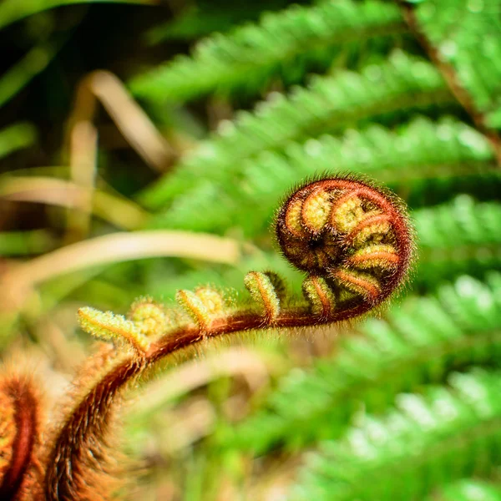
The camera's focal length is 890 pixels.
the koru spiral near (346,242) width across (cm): 4
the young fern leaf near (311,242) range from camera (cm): 26
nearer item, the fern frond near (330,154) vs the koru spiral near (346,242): koru spiral
